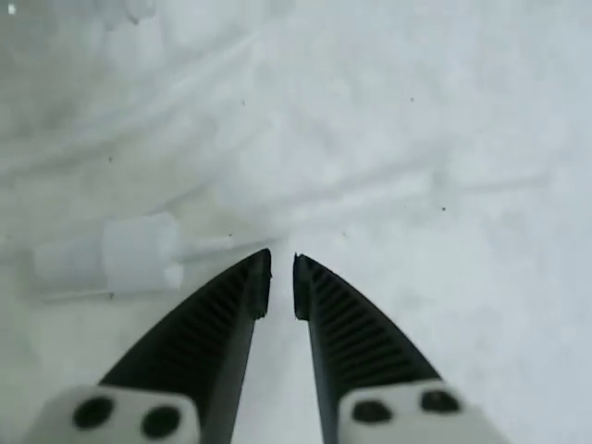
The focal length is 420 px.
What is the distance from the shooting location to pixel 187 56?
146 millimetres

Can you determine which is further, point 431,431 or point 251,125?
point 251,125

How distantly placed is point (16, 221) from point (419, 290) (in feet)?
0.502

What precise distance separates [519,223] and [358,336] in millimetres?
107

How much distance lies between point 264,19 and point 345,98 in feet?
0.134

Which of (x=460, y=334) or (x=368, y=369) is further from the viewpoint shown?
(x=460, y=334)

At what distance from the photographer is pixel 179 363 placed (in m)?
0.091

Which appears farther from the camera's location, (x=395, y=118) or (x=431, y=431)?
(x=395, y=118)

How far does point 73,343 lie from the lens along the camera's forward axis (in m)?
0.156

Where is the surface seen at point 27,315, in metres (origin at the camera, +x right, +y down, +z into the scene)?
(-0.101, 0.034, 0.152)

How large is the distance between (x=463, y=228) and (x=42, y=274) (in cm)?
16.0

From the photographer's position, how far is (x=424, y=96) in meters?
0.164

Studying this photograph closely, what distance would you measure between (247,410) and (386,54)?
149 mm

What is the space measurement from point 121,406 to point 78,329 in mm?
96

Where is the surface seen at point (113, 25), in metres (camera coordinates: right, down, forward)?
(-0.064, -0.066, 0.140)

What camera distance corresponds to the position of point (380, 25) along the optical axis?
0.160 metres

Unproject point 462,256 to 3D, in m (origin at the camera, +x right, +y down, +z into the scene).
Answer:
(0.065, 0.014, 0.173)

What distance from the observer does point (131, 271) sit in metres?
0.146

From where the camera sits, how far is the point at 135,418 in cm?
7.2

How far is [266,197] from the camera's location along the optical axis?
0.164 meters

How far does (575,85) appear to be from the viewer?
6.68 inches
